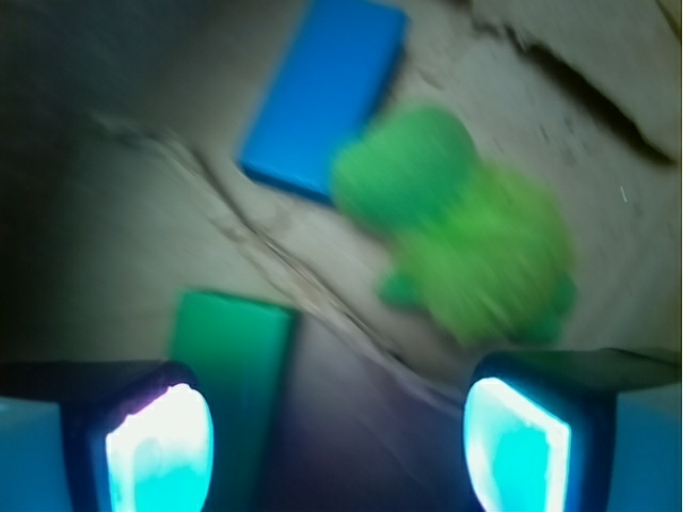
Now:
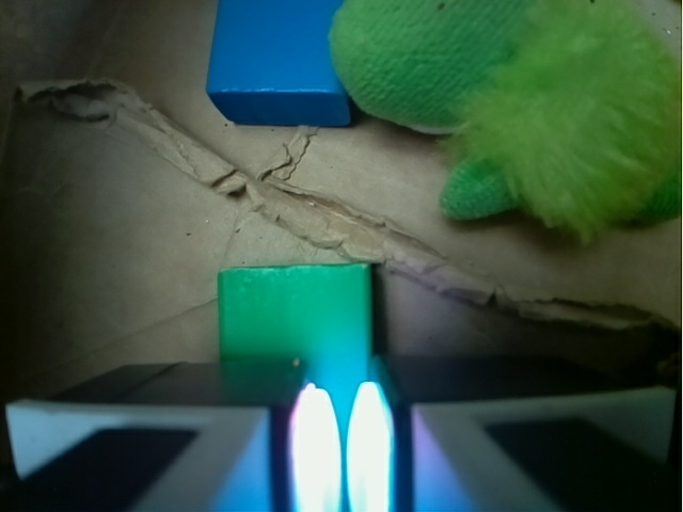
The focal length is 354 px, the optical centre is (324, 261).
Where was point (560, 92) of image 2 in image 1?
[462, 248]
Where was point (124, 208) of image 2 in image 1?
[149, 218]
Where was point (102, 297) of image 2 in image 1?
[112, 280]
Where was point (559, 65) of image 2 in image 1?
[466, 231]
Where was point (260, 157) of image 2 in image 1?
[262, 211]
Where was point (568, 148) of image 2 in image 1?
[457, 285]
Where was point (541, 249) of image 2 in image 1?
[442, 339]
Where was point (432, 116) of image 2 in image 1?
[383, 232]
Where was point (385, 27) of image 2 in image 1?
[364, 172]
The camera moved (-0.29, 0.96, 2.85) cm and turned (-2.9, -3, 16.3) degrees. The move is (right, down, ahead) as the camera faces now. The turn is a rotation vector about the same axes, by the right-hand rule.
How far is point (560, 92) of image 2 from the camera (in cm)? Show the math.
Match in image 1: (462, 248)
Lens distortion: too large to triangulate
Estimated depth: about 5.1 cm
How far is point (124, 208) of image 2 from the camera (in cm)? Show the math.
Match in image 1: (149, 218)
Lens distortion: small
Corrected for the turn = (149, 218) rotated by (2.9, 3, -16.3) degrees = (163, 249)
Parallax in y = 249 - 208 = 41 px
Pixels from centre = 249 - 261 = -12 px
Depth = (focal length * move down - pixels from centre * move ahead) / parallax = (354 * 0.96 - (-12) * 2.85) / 41 = (339.84 - (-34.2)) / 41 = 374.04 / 41 = 9.1 cm
